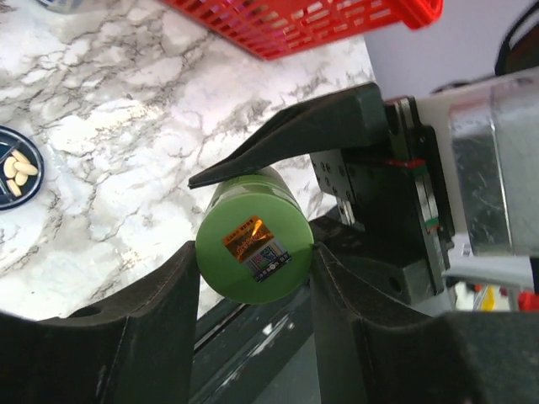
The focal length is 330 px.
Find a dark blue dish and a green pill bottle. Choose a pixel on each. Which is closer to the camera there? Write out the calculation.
Dark blue dish: pixel (12, 140), depth ~ 29.0 cm
Green pill bottle: pixel (253, 244), depth ~ 13.3 cm
Comparison: 13.3 < 29.0
Answer: green pill bottle
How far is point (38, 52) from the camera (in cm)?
31.3
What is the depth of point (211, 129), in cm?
43.3
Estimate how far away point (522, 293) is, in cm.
122.4
